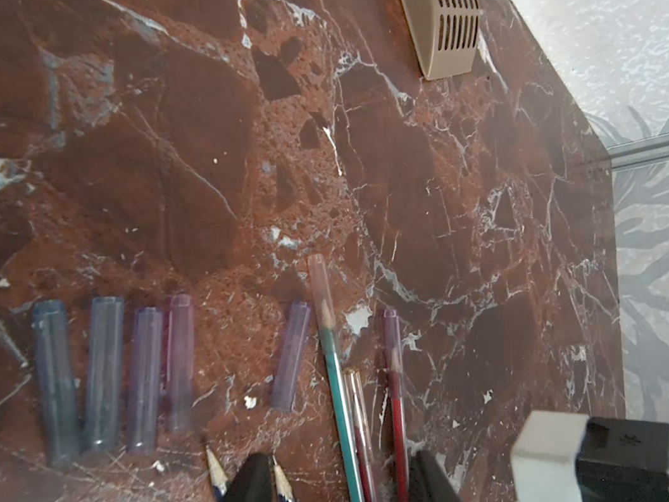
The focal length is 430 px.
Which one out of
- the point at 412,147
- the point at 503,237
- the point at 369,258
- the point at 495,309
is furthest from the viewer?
the point at 503,237

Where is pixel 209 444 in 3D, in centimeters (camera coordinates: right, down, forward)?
(-5.1, 7.3, 17.6)

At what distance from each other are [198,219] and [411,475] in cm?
12.8

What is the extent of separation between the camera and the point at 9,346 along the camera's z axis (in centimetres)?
13.3

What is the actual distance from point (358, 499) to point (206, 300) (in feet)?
0.416

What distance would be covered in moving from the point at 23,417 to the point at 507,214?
0.377 metres

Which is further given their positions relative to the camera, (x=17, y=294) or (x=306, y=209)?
(x=306, y=209)

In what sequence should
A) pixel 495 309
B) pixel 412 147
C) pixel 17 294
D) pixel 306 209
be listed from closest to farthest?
pixel 17 294 → pixel 306 209 → pixel 412 147 → pixel 495 309

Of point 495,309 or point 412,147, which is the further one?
point 495,309

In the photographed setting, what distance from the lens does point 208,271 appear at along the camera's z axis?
0.595ft

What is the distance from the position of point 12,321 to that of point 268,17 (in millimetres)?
172

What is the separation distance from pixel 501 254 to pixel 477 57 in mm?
171

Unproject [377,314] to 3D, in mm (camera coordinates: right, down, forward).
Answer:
(26, 35, 255)

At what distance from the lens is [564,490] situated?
13.4 cm

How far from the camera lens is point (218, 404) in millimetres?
180

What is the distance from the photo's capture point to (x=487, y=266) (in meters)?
0.358

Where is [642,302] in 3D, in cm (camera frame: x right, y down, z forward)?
(49.8, 7.7, 68.7)

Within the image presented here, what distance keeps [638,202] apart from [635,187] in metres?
0.027

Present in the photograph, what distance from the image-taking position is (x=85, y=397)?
0.476ft

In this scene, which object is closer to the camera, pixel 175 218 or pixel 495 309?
pixel 175 218

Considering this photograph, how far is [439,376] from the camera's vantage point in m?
0.293

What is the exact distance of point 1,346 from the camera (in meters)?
0.132

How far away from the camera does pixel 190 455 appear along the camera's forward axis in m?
0.170
